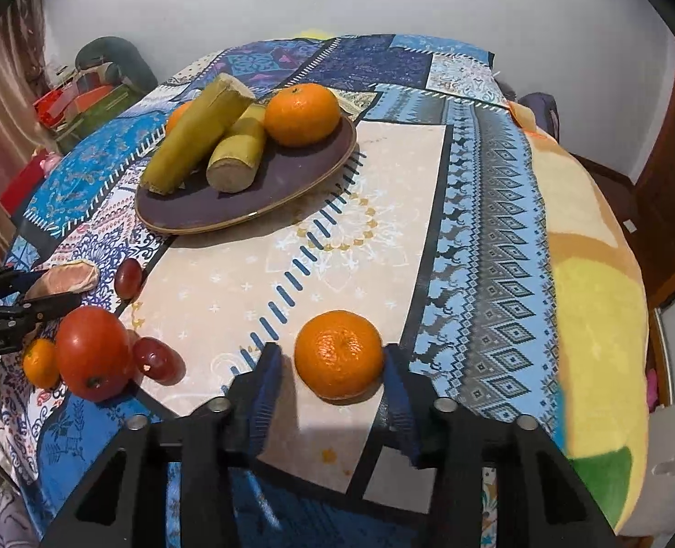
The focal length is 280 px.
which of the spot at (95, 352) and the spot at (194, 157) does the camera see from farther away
spot at (194, 157)
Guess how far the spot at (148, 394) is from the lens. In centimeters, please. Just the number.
11.1
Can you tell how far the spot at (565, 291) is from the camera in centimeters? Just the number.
13.4
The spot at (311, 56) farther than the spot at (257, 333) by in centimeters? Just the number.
28.0
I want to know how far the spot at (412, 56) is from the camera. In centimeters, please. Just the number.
36.4
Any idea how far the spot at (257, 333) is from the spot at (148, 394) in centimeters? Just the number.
6.8
